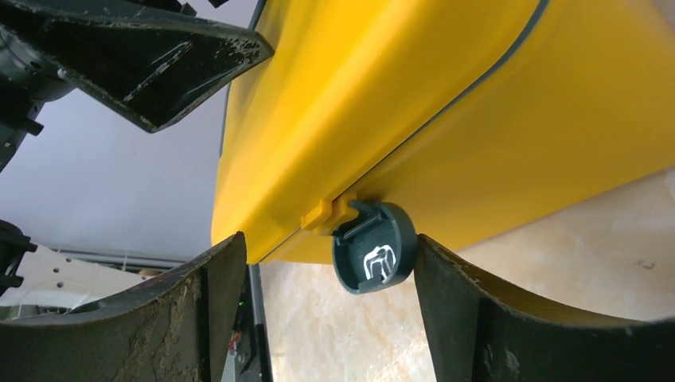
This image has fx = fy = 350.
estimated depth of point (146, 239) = 0.866 m
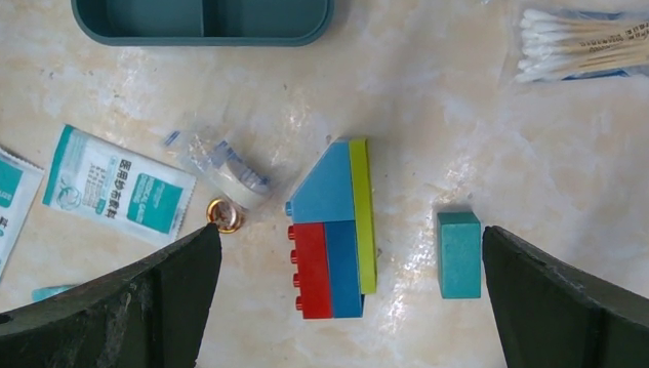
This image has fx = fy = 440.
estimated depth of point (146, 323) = 0.100 m
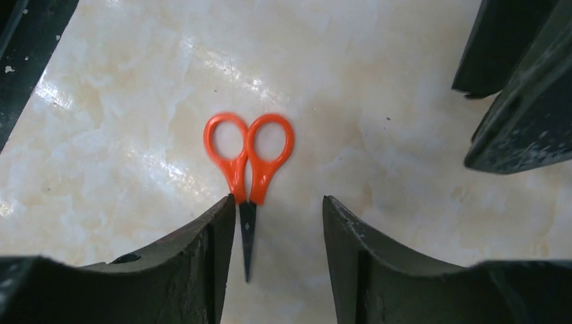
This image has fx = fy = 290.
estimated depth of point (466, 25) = 0.138 m
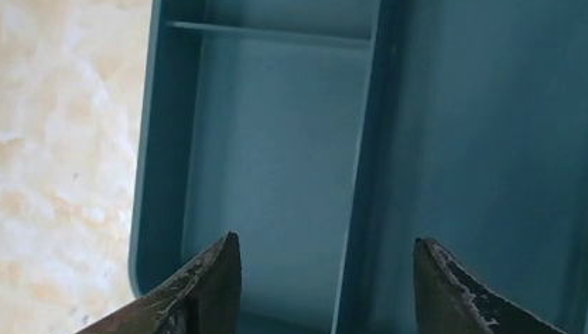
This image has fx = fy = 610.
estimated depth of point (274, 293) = 0.232 m
